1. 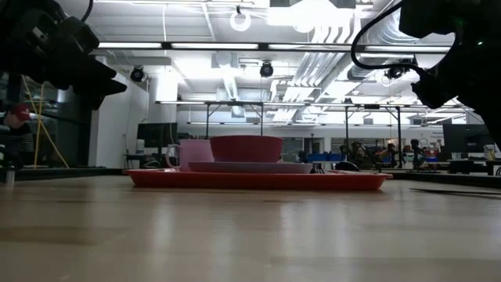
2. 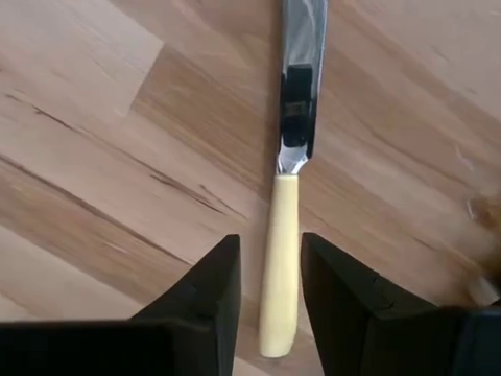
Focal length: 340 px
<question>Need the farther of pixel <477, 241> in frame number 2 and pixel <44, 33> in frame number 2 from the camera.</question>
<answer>pixel <477, 241> in frame number 2</answer>
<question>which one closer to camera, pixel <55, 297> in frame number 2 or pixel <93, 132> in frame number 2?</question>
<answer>pixel <93, 132> in frame number 2</answer>
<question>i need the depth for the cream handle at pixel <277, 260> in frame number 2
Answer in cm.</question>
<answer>16.6cm</answer>
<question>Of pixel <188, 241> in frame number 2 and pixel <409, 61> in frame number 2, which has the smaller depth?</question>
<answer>pixel <409, 61> in frame number 2</answer>
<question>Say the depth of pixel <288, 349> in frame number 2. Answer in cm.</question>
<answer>18.6cm</answer>
